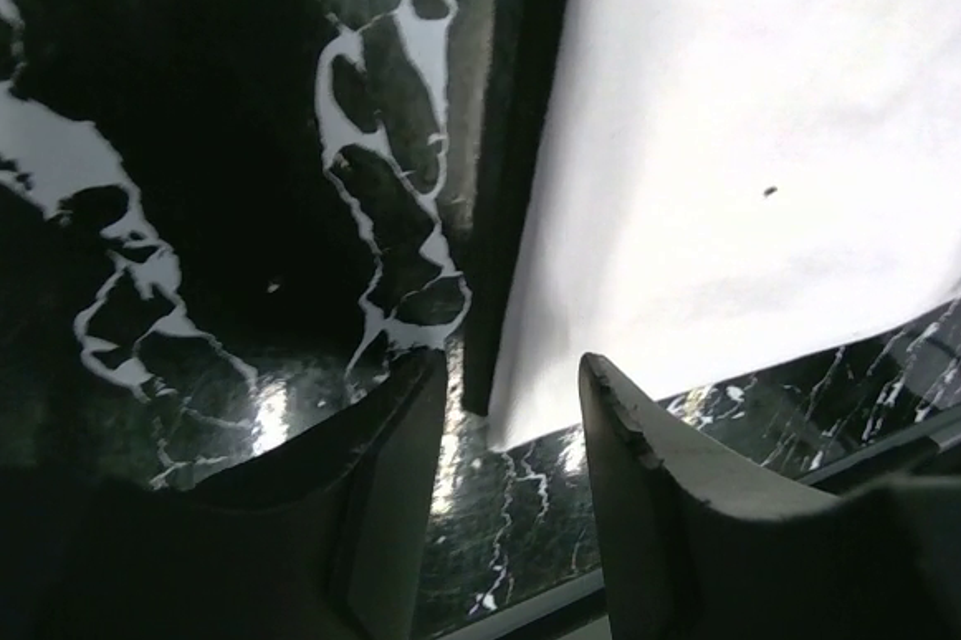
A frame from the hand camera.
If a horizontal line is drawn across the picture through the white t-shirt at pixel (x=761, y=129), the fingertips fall below it.
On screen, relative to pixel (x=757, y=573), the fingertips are higher.
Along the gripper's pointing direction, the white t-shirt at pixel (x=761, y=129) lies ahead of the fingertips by 4 cm.
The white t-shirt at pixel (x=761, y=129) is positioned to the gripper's right.
